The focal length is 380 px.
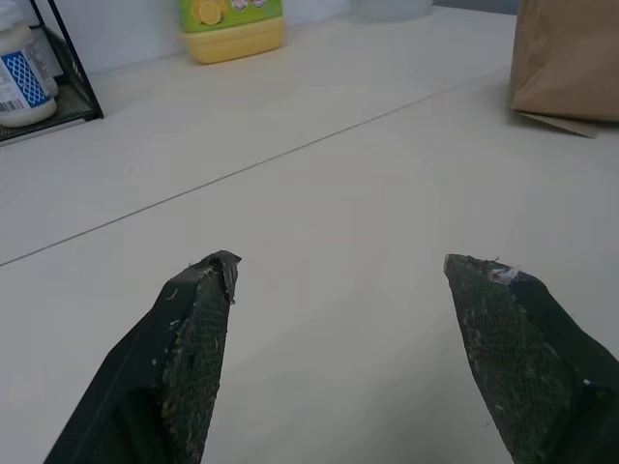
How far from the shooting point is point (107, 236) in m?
0.23

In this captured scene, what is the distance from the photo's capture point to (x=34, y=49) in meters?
0.39

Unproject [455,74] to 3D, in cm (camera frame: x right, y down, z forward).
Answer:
(15.2, -17.0, 40.2)

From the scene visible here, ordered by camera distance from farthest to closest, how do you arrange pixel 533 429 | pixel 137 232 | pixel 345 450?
pixel 137 232 > pixel 345 450 > pixel 533 429

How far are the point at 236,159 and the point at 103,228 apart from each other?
10.7 centimetres

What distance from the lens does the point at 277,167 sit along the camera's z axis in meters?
0.28

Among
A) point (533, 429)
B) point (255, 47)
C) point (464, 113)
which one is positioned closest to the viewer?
point (533, 429)

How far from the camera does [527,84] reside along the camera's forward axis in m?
0.28

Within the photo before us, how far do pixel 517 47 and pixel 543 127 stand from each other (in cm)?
6.4

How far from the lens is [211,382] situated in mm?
80

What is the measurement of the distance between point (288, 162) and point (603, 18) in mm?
231

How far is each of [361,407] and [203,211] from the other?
16.4 cm

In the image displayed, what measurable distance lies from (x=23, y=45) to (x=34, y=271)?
0.28m

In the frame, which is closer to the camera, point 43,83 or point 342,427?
point 342,427

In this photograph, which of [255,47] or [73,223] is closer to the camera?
[73,223]

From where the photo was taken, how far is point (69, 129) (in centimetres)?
38.0

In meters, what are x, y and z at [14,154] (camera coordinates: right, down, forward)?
(-0.272, -0.074, 0.345)

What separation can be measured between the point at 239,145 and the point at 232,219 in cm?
10.2

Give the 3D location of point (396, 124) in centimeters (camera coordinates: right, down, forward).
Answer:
(7.1, -9.3, 32.1)

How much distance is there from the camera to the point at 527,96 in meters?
0.28

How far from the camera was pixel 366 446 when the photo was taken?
0.12m

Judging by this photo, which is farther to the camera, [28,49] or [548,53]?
[28,49]

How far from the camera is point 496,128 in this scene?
302 mm
